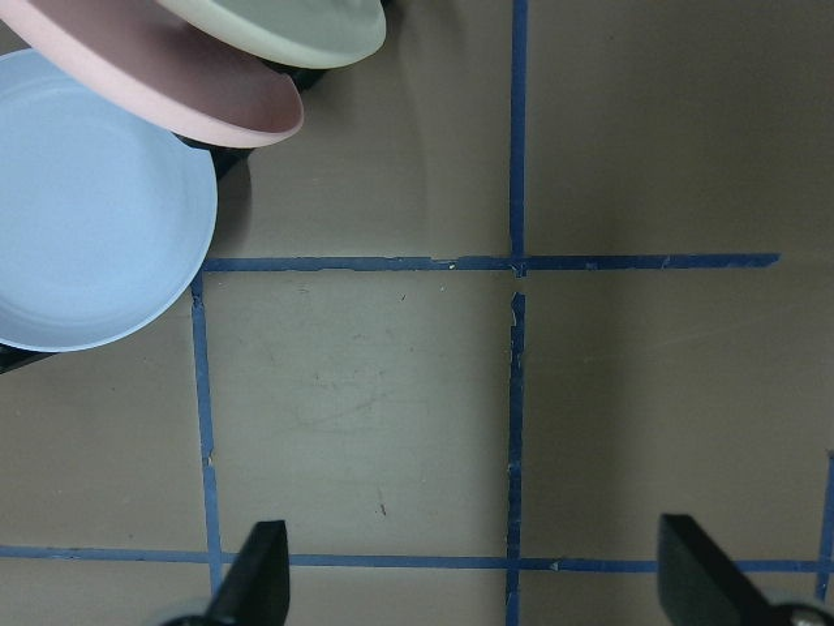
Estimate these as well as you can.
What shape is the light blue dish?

Round

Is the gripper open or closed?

The gripper is open.

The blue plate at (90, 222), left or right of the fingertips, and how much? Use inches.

left 9.8

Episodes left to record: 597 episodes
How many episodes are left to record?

597 episodes

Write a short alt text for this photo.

Pastel dishes beside a taped grid, seen from above

